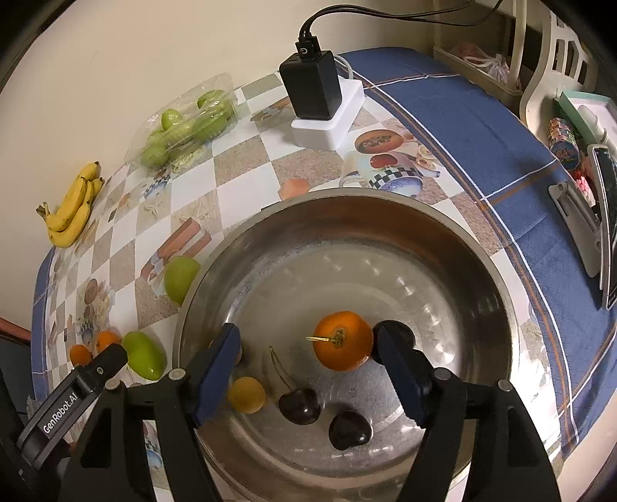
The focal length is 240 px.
Looking at the picture, what's the actual width of the orange @ [346, 346] (centimetres)? No need to be exact.
4
How far is the steel bowl @ [378, 255] from me, looking through this camera (centimetres)? No need to be exact.
17
